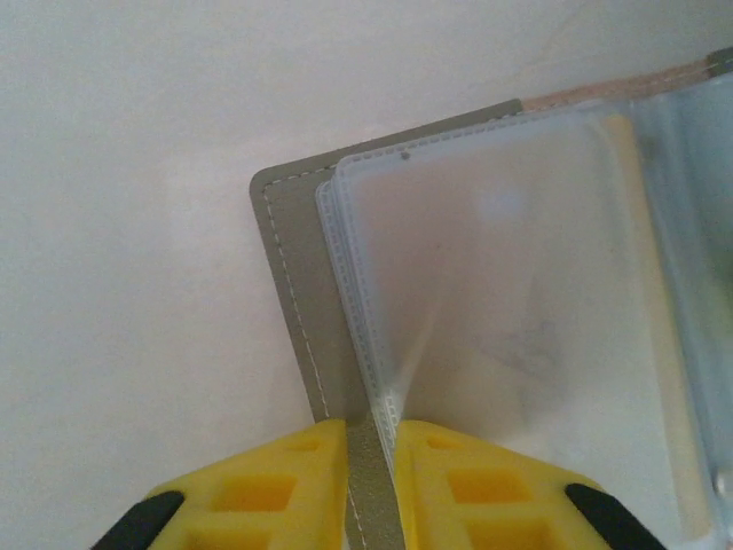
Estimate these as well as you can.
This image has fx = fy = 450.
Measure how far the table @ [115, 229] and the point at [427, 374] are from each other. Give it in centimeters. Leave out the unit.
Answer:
7.7
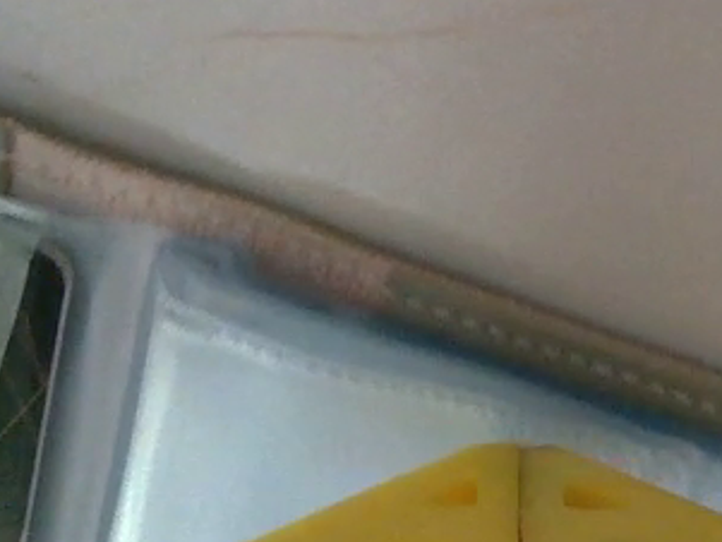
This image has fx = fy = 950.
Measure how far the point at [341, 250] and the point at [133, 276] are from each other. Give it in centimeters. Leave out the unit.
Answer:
2.4
